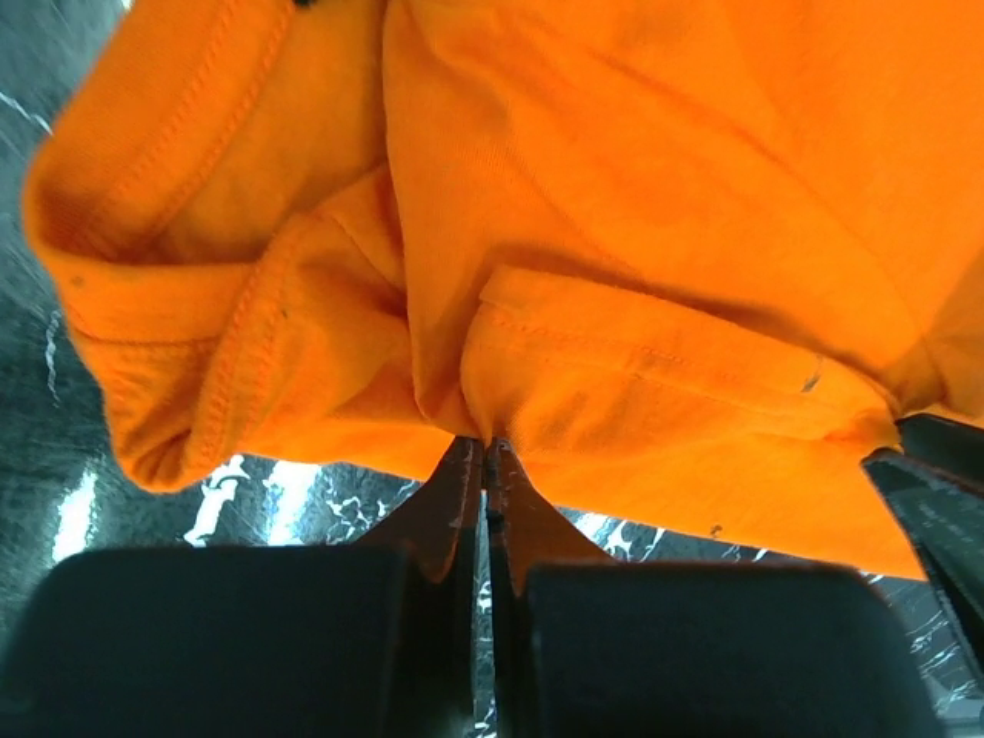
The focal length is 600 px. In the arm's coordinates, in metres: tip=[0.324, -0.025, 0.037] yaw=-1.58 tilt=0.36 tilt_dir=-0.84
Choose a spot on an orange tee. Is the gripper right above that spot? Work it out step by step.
Orange tee: at (615, 231)
Going straight down, the gripper lands at: (477, 428)
Offset right in the picture ~ 0.032 m
Offset up in the picture ~ 0.051 m
Picture right, in the arm's axes = (cos(yaw), sin(yaw)) = (cos(-1.58), sin(-1.58)) = (-0.009, -1.000)
Picture up, in the arm's axes = (-sin(yaw), cos(yaw)) = (1.000, -0.009)
Move = offset right * picture right + offset up * picture up = 0.032 * (-0.009, -1.000) + 0.051 * (1.000, -0.009) = (0.051, -0.032) m
Goal = tip + move = (0.324, -0.025) + (0.051, -0.032) = (0.375, -0.057) m
Distance to move = sqrt(0.051**2 + (-0.032)**2) = 0.060 m
Lined up (within 0.02 m)? 0.060 >= 0.02, so no
